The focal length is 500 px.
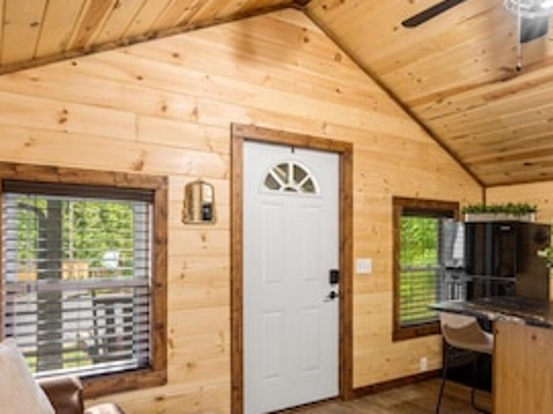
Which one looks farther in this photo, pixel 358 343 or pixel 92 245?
pixel 358 343

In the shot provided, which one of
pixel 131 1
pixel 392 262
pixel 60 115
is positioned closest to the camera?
pixel 131 1

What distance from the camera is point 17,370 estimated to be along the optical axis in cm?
213

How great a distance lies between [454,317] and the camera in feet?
11.1

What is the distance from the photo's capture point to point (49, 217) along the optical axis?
10.3 feet

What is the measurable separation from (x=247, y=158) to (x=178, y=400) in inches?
71.3

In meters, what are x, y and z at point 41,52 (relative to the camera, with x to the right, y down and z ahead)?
(-1.32, -0.86, 2.98)

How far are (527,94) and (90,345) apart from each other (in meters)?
3.59

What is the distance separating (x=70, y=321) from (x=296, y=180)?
1.94m

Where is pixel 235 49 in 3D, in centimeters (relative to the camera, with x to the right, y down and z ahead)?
(-29, -113, 379)

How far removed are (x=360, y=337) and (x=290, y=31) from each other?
257 centimetres

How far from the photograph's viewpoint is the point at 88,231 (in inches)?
128

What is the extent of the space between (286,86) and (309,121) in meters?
0.32

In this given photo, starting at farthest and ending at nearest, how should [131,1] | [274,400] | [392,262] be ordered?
[392,262] → [274,400] → [131,1]

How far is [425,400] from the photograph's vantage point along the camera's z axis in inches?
159

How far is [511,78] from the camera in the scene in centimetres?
370

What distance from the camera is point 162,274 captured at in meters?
3.36

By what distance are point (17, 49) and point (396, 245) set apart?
3.21 meters

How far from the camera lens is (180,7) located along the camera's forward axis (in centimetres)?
308

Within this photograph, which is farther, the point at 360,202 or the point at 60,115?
the point at 360,202

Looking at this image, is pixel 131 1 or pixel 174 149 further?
pixel 174 149

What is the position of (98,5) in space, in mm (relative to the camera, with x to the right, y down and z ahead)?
(-850, -960, 2553)

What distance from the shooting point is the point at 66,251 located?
10.4 ft
